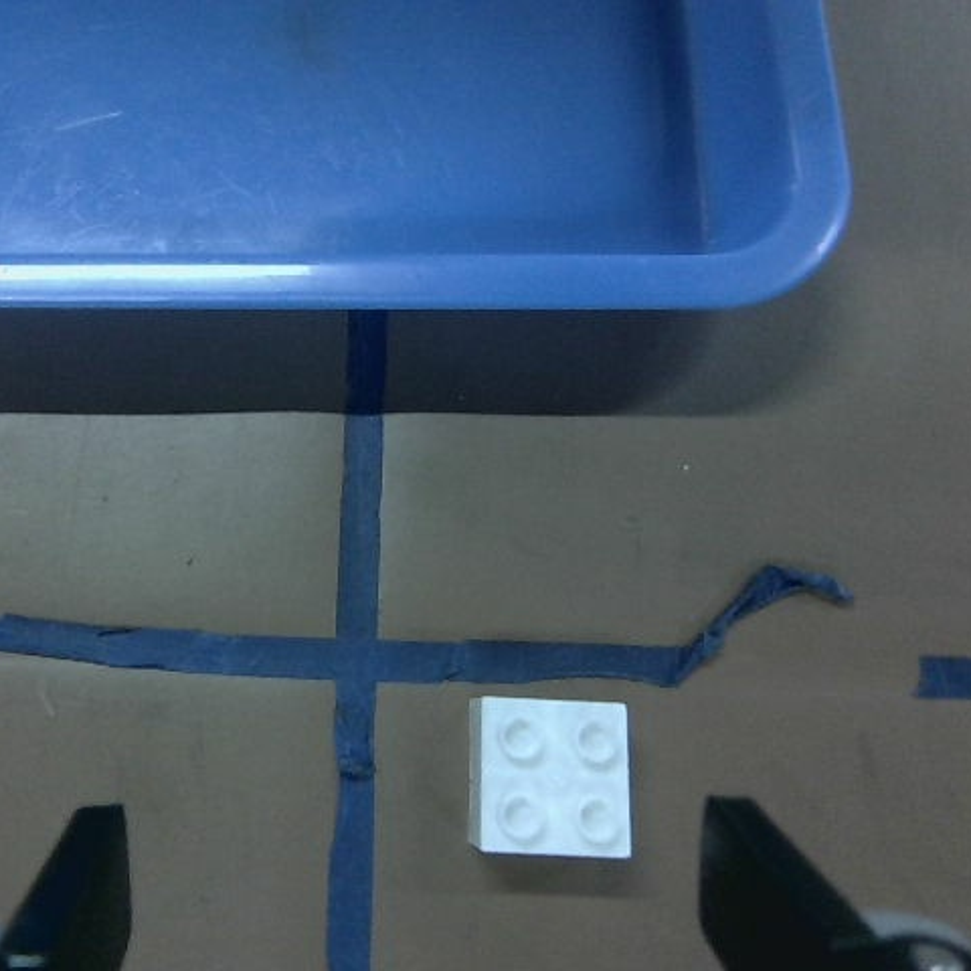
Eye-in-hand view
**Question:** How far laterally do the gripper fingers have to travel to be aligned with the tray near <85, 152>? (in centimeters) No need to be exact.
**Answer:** 9 cm to the left, more or less.

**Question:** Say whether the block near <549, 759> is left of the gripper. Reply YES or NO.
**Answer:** NO

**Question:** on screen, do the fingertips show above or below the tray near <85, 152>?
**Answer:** In the shot, the fingertips are below the tray near <85, 152>.

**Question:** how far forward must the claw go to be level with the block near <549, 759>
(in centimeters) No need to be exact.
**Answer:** Roughly 4 cm ahead of the tips.

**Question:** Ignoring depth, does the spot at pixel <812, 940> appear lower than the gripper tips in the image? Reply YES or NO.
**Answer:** YES.

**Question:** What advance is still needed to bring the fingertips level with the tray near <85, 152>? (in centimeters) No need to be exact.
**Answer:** The tray near <85, 152> is 12 cm ahead.

